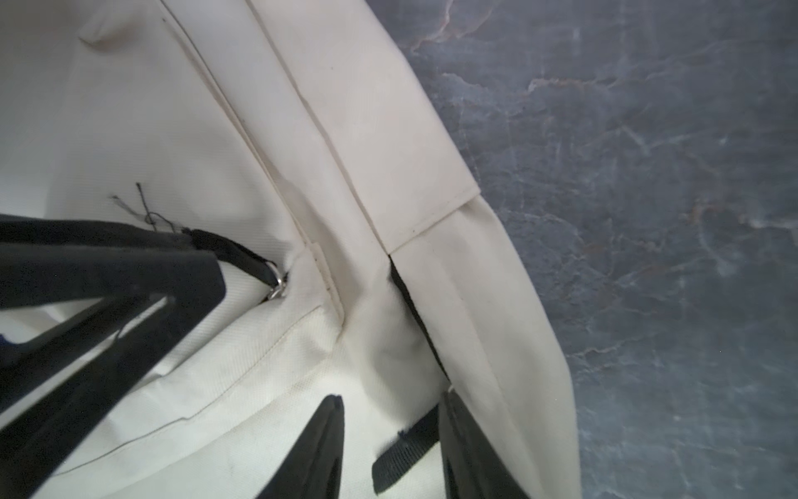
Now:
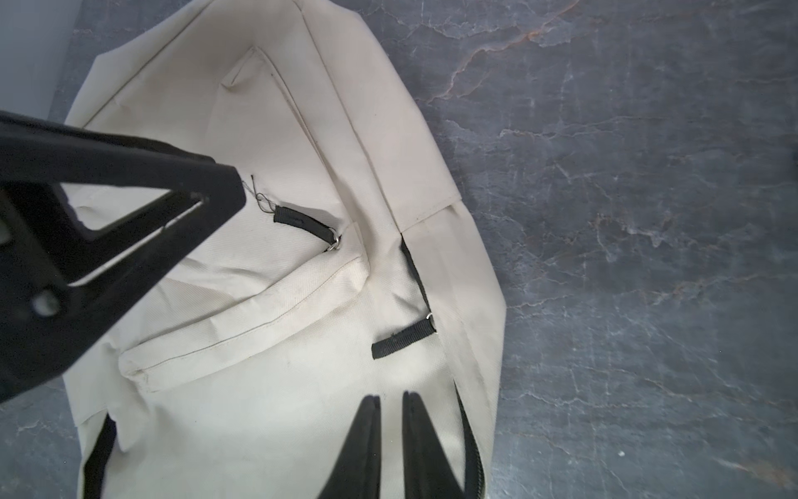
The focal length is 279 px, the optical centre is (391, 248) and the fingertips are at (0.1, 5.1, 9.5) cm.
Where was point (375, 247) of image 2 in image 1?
[349, 280]
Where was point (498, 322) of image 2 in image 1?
[565, 407]
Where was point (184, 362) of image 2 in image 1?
[67, 480]
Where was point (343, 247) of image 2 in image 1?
[293, 293]
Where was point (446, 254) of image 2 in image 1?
[465, 286]
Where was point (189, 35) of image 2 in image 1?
out of view
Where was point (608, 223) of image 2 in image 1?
[716, 213]
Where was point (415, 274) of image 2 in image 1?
[417, 320]
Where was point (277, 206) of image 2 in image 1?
[185, 230]
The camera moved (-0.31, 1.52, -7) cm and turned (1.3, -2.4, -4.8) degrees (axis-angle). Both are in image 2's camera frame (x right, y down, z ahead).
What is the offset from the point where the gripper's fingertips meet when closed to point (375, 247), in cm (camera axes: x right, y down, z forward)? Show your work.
Same point in image 1: (349, 280)
Lens distortion: small
Corrected for the turn = (349, 280) rotated by (-1.3, 2.4, 4.8) degrees = (358, 283)
Shift in y = 283 - 247 = 36 px
Pixels from centre = 283 - 248 = 35 px
Depth = (focal length * move down - pixels from centre * move ahead) / shift = (279 * 1.52 - 35 * (-7)) / 36 = (424.08 - (-245)) / 36 = 669.08 / 36 = 18.6 cm
Right of the camera = (x - centre x) * depth / focal length = (375 - 391) * 18.6 / 279 = -1.1 cm
Down from the camera = (y - centre y) * depth / focal length = (247 - 248) * 18.6 / 279 = -0.1 cm
From the fingertips = (right, down, depth) - fingertips = (-1.1, -0.1, 18.6) - (0.1, 5.1, 9.5) = (-1.2, -5.2, 9.1) cm
Would the fingertips close on that exact spot? no
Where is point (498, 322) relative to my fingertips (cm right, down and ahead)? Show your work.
Same point in image 1: (565, 407)
Lens distortion: small
Corrected for the turn = (565, 407) rotated by (-1.3, 2.4, 4.8) degrees = (569, 435)
Shift in y = 435 - 322 = 113 px
Pixels from centre = 435 - 248 = 187 px
Depth = (focal length * move down - pixels from centre * move ahead) / shift = (279 * 1.52 - 187 * (-7)) / 113 = (424.08 - (-1309)) / 113 = 1733.08 / 113 = 15.3 cm
Right of the camera ≈ 5.9 cm
Down from the camera ≈ 3.8 cm
From the fingertips = (right, down, depth) - fingertips = (5.9, 3.8, 15.3) - (0.1, 5.1, 9.5) = (5.8, -1.3, 5.8) cm
Would the fingertips close on that exact spot? no
